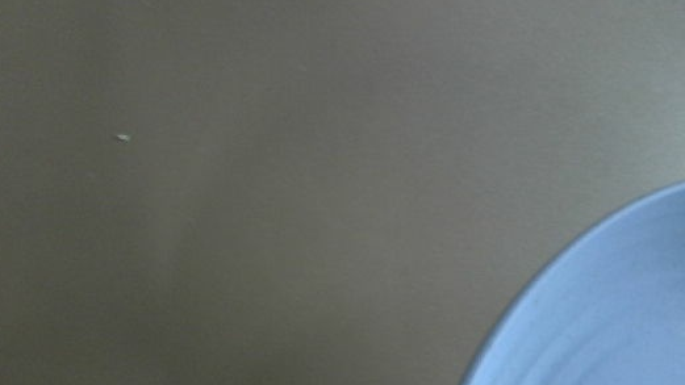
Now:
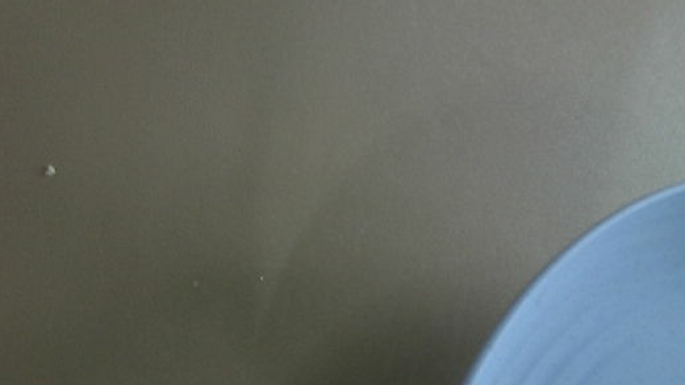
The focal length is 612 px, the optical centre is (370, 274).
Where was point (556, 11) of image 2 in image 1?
out of view
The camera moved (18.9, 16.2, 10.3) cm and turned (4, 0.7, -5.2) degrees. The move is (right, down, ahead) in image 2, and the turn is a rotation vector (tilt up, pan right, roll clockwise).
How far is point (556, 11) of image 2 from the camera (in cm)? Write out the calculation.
Match in image 1: out of view, so can't triangulate
Estimated depth ≈ 23.6 cm
